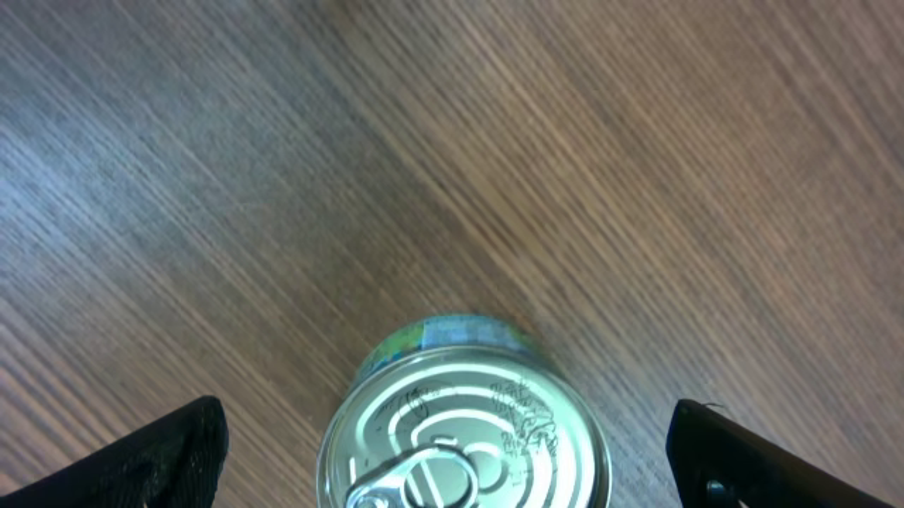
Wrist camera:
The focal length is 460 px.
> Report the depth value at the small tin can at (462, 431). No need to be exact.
0.11 metres
